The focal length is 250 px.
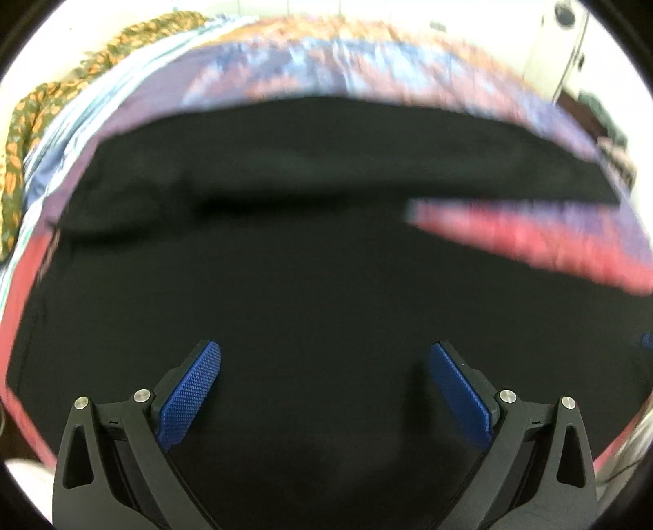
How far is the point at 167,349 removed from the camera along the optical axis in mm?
112

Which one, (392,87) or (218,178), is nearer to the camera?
(218,178)

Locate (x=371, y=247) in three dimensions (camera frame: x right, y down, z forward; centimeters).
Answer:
(2.9, -1.3, 14.5)

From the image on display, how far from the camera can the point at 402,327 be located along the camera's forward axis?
0.398ft

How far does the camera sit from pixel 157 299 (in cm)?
12.7

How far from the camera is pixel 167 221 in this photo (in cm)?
15.6

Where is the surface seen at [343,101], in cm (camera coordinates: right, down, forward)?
(2.5, -19.2, 24.0)

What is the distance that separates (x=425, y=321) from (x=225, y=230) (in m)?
0.130

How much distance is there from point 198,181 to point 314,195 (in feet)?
0.278

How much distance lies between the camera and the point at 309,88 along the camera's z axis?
267 millimetres

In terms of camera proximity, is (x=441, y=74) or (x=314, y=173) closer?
(x=314, y=173)

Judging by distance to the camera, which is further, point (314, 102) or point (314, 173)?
point (314, 102)

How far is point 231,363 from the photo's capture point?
0.111 meters

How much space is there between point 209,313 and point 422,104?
1.081 feet

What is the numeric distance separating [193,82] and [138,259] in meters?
0.373

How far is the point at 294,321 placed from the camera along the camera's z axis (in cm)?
12.3

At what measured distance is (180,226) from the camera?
0.502ft

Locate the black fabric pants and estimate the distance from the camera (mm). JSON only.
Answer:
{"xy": [327, 261], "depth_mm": 140}
